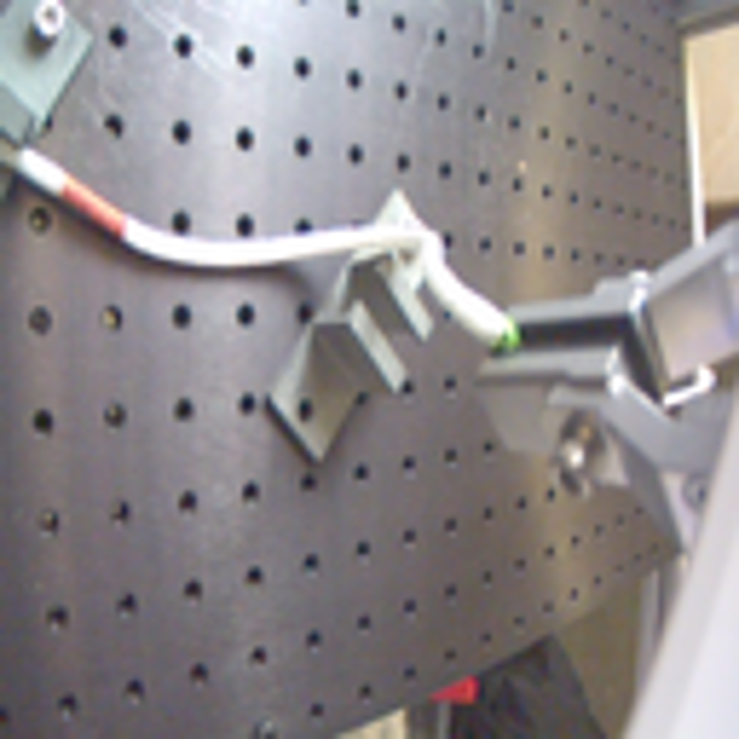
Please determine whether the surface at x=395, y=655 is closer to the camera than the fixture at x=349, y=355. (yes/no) no
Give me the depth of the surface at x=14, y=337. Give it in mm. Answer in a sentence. The camera is 168 millimeters from the surface at x=14, y=337.
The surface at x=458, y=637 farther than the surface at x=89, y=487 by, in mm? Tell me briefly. Around 98 millimeters deeper.
